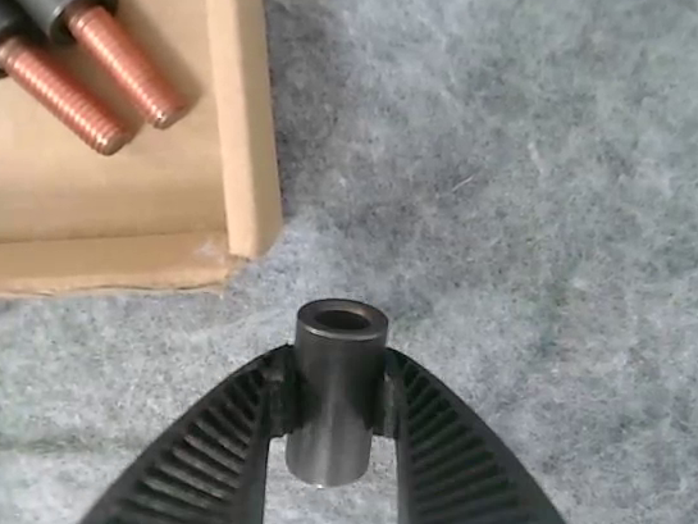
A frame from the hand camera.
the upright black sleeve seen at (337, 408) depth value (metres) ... 0.117
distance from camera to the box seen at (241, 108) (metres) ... 0.110
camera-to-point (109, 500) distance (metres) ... 0.083
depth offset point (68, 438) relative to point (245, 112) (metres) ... 0.051
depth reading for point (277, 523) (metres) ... 0.161
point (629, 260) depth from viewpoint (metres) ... 0.142
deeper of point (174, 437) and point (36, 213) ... point (36, 213)
